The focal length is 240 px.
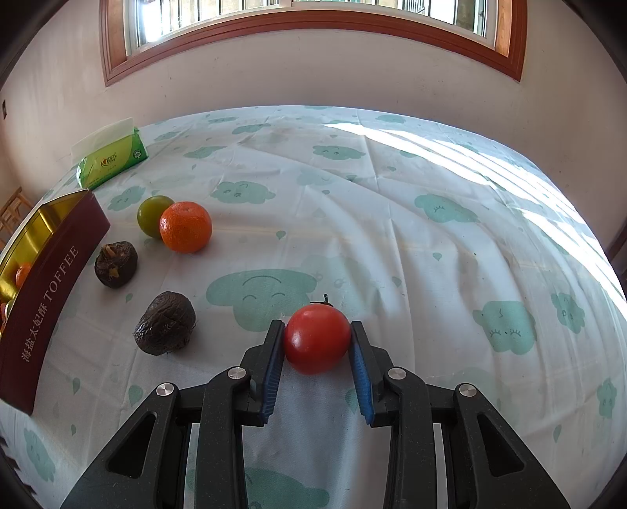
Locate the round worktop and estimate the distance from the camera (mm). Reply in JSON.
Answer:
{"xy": [392, 235], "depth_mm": 177}

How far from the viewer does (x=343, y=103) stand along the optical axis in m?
0.61

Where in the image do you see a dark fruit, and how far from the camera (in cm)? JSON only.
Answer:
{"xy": [165, 323], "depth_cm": 10.2}

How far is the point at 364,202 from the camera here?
0.670 feet

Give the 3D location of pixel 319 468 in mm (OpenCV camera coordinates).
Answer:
(3, 94, 82)

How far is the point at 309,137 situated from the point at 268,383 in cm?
32.5

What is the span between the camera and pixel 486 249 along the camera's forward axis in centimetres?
16.8

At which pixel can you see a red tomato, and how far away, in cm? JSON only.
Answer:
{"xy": [316, 339], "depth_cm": 9.8}

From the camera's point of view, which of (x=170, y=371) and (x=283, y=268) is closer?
(x=170, y=371)

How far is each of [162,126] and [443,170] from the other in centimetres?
60.5

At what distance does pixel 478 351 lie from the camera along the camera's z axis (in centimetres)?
11.6

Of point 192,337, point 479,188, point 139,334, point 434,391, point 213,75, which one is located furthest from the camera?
point 213,75

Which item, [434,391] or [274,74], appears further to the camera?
[274,74]

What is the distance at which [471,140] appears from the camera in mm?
383

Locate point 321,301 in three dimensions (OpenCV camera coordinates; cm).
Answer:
(0.4, 2.2, 14.2)

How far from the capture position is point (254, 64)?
20.73 inches

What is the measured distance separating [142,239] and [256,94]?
26.15 inches

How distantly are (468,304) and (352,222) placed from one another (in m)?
0.11

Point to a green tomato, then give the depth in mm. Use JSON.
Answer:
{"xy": [152, 216], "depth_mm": 158}

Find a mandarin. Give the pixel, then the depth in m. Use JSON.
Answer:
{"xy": [185, 226], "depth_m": 0.147}

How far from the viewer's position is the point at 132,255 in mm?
148

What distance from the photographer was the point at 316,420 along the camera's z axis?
98 mm
